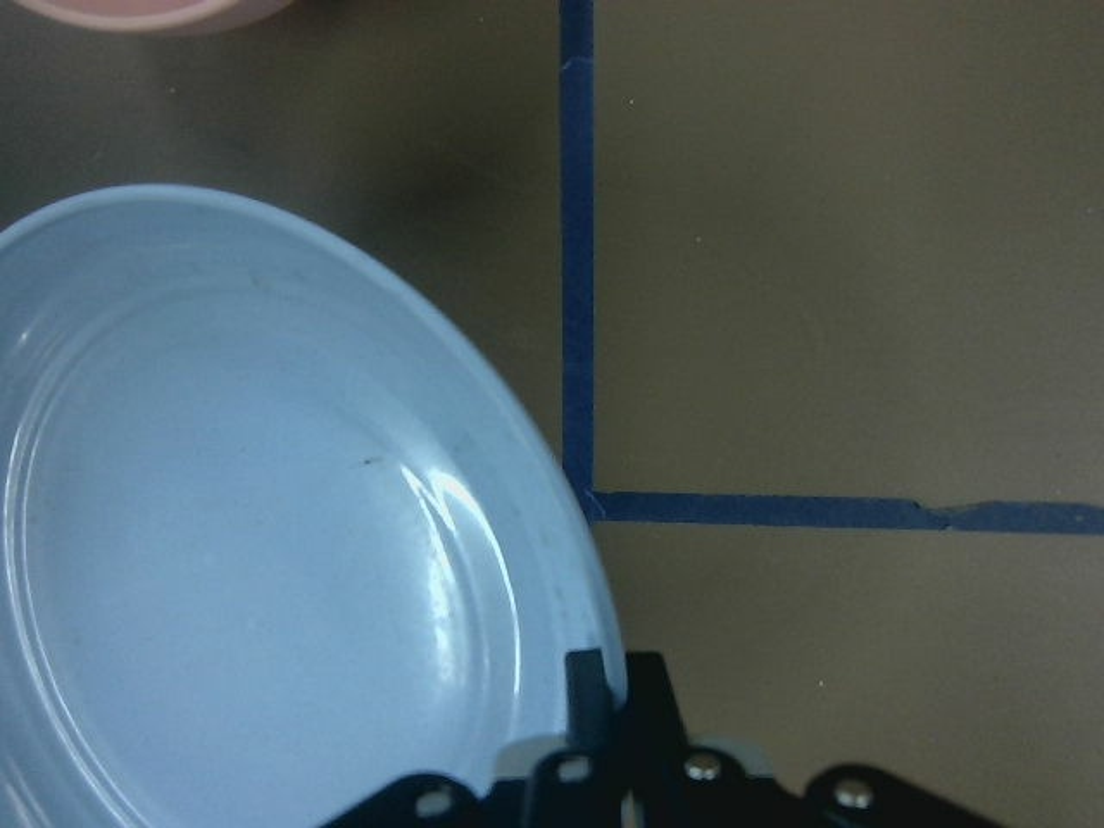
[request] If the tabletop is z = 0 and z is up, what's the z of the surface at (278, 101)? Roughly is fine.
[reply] 0 centimetres
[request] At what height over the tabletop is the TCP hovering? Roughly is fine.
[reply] 10 centimetres
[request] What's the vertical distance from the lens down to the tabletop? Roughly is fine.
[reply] 25 centimetres
